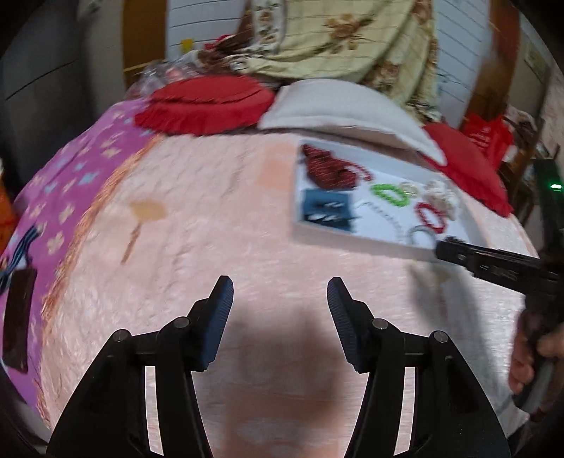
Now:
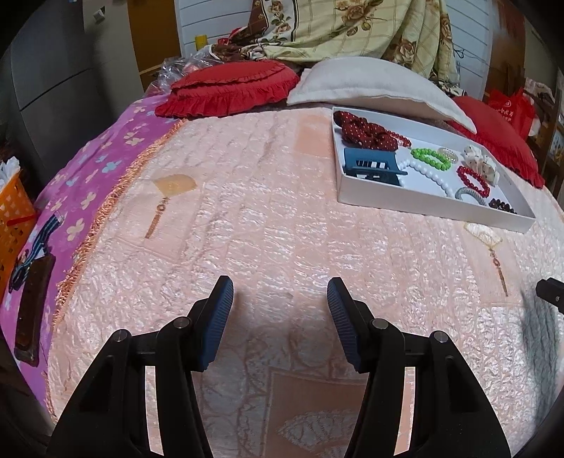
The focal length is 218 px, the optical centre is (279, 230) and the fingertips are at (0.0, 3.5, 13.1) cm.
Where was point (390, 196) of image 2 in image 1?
[339, 239]
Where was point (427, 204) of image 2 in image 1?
[375, 246]
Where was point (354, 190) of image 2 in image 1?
[306, 233]
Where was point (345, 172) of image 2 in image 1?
[301, 214]
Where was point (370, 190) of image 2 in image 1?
[321, 233]
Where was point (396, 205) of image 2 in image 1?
[344, 246]
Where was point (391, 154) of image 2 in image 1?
[348, 194]
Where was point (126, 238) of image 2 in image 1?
[104, 261]
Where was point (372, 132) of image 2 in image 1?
[335, 168]
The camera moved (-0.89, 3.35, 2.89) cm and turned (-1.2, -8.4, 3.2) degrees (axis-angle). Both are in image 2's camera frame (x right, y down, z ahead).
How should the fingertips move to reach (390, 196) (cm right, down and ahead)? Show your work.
In image 1: (339, 239)
Lens distortion: too large to triangulate
Estimated depth ≈ 18.5 cm
Right of the camera ≈ 10.5 cm
Down from the camera ≈ -3.2 cm
Offset = (right, down, depth) − fingertips = (10.5, -3.2, 18.5) − (0.0, 3.5, 13.1) = (10.5, -6.7, 5.4) cm
Would the fingertips close on that exact spot? no
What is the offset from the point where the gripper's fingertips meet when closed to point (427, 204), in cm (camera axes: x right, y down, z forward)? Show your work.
In image 1: (375, 246)
Lens distortion: too large to triangulate
Estimated depth ≈ 18.2 cm
Right of the camera ≈ 15.0 cm
Down from the camera ≈ -2.6 cm
Offset = (right, down, depth) − fingertips = (15.0, -2.6, 18.2) − (0.0, 3.5, 13.1) = (15.0, -6.1, 5.1) cm
Would the fingertips close on that exact spot? no
